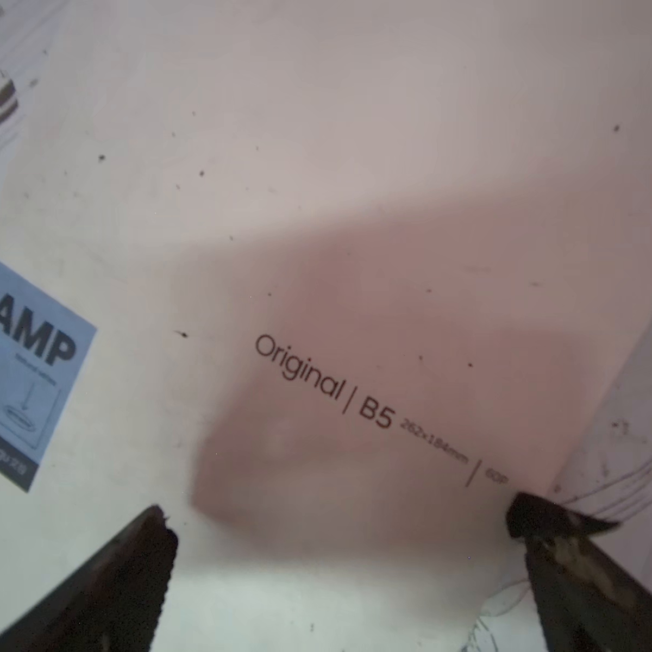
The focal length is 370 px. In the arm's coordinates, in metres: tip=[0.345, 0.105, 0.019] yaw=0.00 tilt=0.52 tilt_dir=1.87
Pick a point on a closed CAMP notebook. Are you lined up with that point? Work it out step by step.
Closed CAMP notebook: pixel (341, 226)
Spot straight below the gripper: (354, 507)
Offset right in the image ≈ -0.003 m
Offset up in the image ≈ 0.076 m
Image right, in the arm's axes = (cos(yaw), sin(yaw)) = (cos(0.00), sin(0.00)) = (1.000, 0.000)
Image up, in the arm's axes = (-sin(yaw), cos(yaw)) = (0.000, 1.000)
Move = offset right · image right + offset up · image up = -0.003 · (1.000, 0.000) + 0.076 · (0.000, 1.000) = (-0.003, 0.076) m
Goal = tip + move = (0.345, 0.105) + (-0.003, 0.076) = (0.342, 0.181) m
Length of the move = √((-0.003)² + 0.076²) = 0.076 m
Lined up (within 0.02 m)? 0.076 ≥ 0.02, so no
